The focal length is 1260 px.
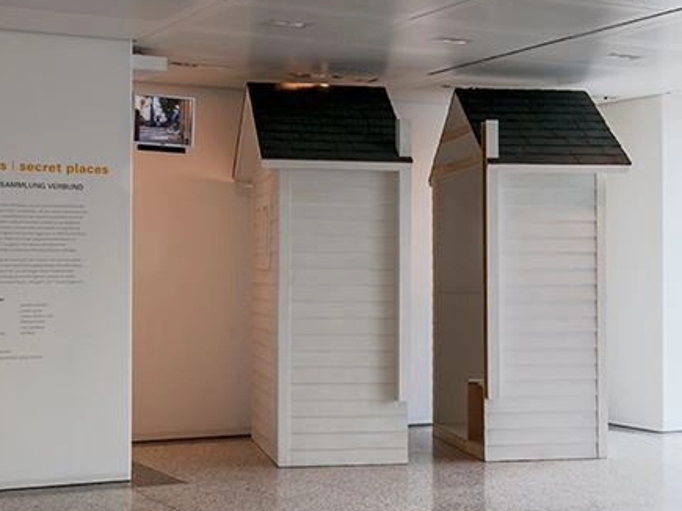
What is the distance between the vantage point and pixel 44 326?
27.4 ft

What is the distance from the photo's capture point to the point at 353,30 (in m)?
8.36

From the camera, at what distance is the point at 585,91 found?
36.0ft

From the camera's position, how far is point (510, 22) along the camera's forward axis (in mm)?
8122

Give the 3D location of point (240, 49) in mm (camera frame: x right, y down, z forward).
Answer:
(-721, -1481, 9063)

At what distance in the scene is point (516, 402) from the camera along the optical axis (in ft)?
31.9

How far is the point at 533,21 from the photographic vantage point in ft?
26.5

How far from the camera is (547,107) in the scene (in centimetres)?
1039

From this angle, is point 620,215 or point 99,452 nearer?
point 99,452

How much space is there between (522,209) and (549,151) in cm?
49

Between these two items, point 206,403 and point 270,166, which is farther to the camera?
point 206,403

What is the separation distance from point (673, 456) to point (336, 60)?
13.4 ft

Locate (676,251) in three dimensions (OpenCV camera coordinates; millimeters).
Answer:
(3100, -36, 11621)

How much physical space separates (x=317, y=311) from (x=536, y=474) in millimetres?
2009

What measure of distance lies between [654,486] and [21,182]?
4.72m

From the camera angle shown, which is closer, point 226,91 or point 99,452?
point 99,452

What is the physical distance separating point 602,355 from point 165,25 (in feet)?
13.8

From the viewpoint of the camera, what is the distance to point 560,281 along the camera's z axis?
32.1ft

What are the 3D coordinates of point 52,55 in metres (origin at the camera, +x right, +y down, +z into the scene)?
(-1.93, -1.34, 8.43)

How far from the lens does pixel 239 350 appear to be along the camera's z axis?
36.7 ft

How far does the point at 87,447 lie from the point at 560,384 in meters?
3.67
